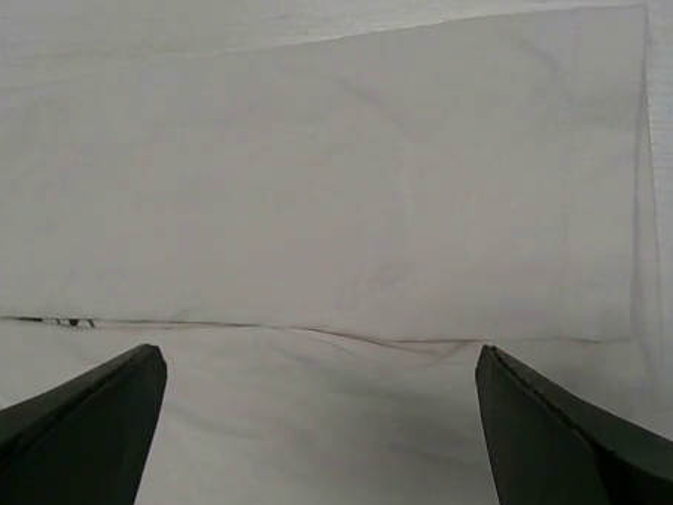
- The white cloth at pixel column 314, row 197 is how far from the camera in cm? Leave out the unit.
= 26.9
- For this photo, is the spot at column 568, row 276 or the spot at column 197, row 324 closer to the camera?
= spot at column 568, row 276
- closer one? the spot at column 663, row 268 / the spot at column 12, row 440
= spot at column 12, row 440
- Give me the range from the camera to the spot at column 615, row 182. In cm, please. Leave out the unit.
= 23.4
- Find the distance between the spot at column 457, row 268 and the camera. In cm, please. Leave out the unit.
= 25.2
- Measure the white cloth at pixel column 314, row 197 to the spot at column 12, row 440, straight line. In cm, please. Leave out the unit.
= 19.6
- Would the spot at column 548, row 329 be more than 50 cm from the camera in this shot? True or false?
= false
